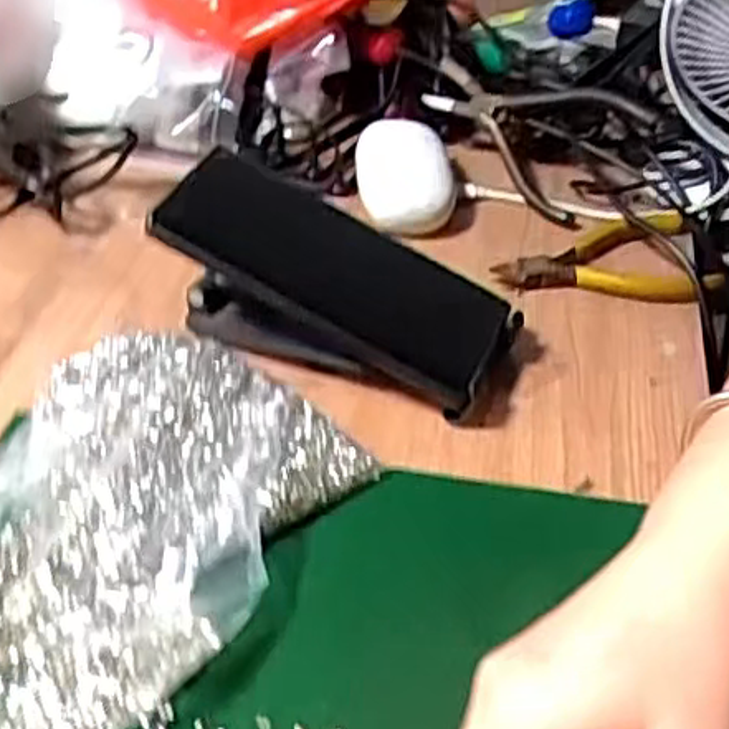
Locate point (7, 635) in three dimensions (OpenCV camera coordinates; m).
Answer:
(-0.124, 0.094, 0.366)

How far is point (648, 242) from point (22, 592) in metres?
0.379

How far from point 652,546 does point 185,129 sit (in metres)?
0.436

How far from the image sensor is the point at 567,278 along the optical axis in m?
0.542

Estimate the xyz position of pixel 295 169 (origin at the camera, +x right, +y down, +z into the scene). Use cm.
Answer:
(-4.3, -12.2, 63.9)

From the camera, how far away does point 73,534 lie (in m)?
0.388

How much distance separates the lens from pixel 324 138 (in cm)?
63.8

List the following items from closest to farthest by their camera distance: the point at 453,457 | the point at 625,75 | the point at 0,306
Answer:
the point at 453,457 < the point at 0,306 < the point at 625,75

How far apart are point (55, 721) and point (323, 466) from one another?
0.136 meters

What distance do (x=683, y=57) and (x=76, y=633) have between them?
48.3 centimetres

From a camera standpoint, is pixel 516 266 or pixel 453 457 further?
pixel 516 266

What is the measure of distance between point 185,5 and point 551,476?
41.2cm

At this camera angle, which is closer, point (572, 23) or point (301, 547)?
point (301, 547)

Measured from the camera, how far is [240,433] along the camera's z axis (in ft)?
1.365

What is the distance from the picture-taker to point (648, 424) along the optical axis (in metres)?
0.462

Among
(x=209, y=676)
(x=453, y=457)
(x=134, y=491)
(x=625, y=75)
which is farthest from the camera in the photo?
(x=625, y=75)

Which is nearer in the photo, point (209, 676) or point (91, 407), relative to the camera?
point (209, 676)

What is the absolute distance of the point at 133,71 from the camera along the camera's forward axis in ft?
2.042

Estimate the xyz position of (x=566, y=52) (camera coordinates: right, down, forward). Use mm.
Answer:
(145, -225, 726)

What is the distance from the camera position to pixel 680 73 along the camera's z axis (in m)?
0.634

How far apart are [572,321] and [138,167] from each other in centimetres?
30.1

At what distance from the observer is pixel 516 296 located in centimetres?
53.5

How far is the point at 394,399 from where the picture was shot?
480 millimetres
